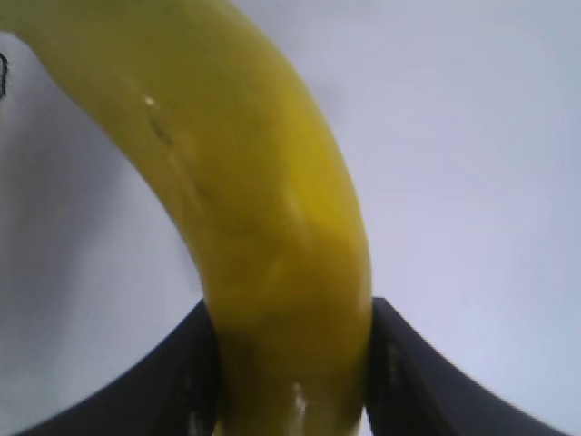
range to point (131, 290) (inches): 11.6
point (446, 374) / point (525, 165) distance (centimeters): 22.3
